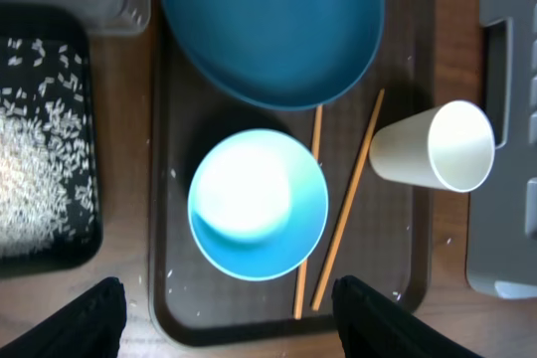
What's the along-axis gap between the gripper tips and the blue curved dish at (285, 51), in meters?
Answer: I'd say 0.261 meters.
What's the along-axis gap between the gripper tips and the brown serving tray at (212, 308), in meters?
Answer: I'd say 0.142 meters.
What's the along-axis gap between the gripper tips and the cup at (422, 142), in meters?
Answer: I'd say 0.179 meters.
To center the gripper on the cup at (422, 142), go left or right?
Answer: Should be right.
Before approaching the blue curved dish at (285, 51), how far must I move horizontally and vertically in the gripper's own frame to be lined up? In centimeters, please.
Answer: The in-plane displacement from the gripper axis to the blue curved dish at (285, 51) amounts to 5.6 centimeters right and 4.7 centimeters up.
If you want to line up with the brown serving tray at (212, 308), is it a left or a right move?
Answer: Going by the photo, left.
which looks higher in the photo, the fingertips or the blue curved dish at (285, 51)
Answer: The blue curved dish at (285, 51) is higher in the photo.
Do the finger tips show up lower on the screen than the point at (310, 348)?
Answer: No.
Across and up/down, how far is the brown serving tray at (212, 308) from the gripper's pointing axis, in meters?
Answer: The in-plane displacement from the gripper axis to the brown serving tray at (212, 308) amounts to 0.013 meters left and 0.163 meters down.
